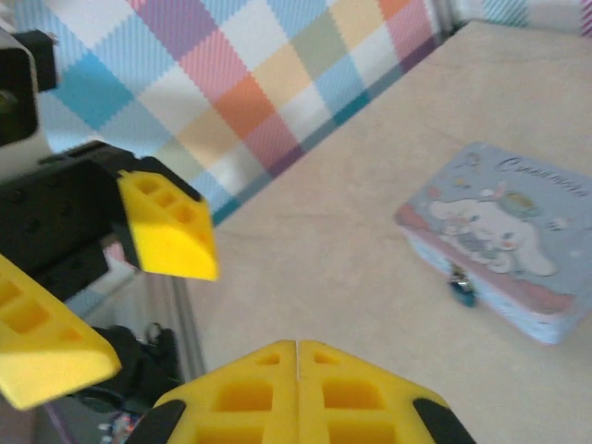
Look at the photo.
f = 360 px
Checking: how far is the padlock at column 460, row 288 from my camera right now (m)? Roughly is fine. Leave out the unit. 0.36
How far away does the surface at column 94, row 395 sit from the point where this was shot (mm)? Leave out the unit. 410
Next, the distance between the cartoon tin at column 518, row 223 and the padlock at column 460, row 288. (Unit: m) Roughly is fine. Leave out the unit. 0.08
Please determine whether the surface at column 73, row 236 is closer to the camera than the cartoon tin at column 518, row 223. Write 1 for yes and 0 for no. 1
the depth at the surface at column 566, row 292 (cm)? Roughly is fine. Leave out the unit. 27
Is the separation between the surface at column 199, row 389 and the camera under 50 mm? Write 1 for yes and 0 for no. 0
